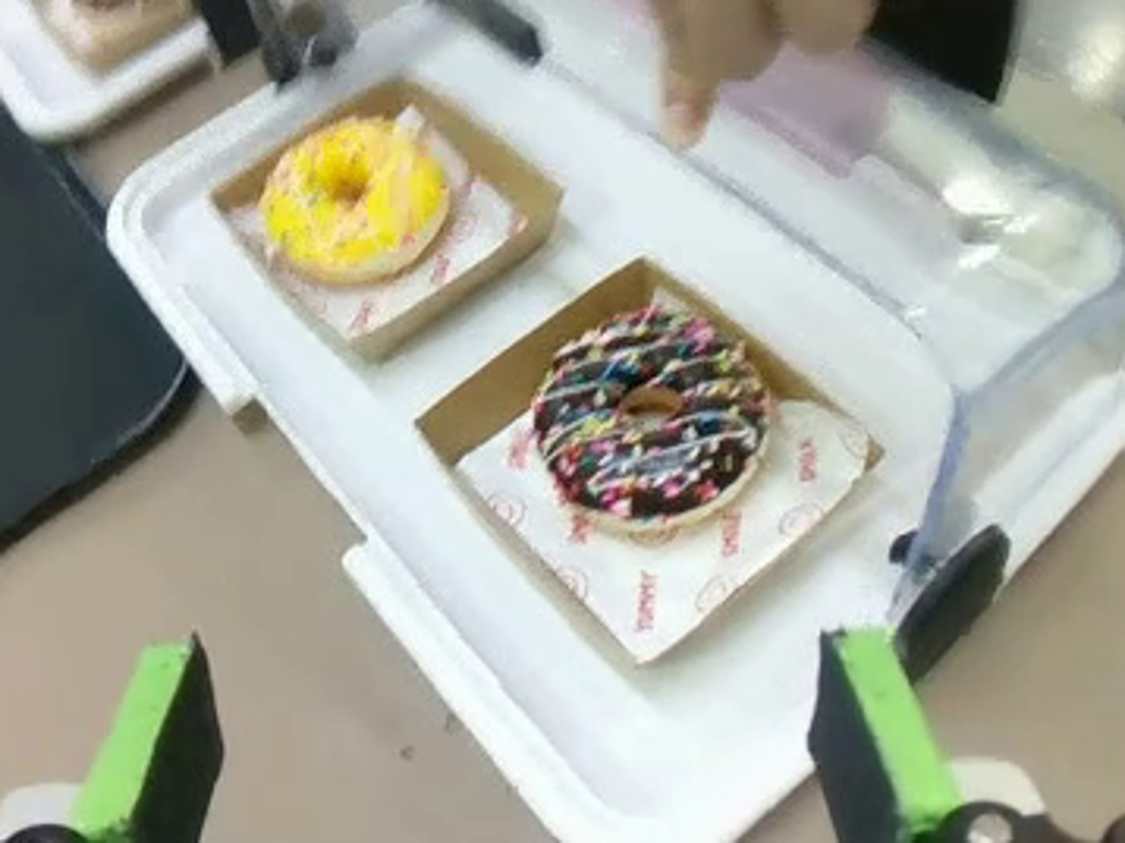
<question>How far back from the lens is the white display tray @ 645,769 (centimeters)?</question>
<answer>38.0</answer>
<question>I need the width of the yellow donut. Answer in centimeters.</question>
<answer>8.8</answer>
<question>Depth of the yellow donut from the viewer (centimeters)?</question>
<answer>54.3</answer>
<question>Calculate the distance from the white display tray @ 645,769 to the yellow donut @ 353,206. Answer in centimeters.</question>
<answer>29.4</answer>
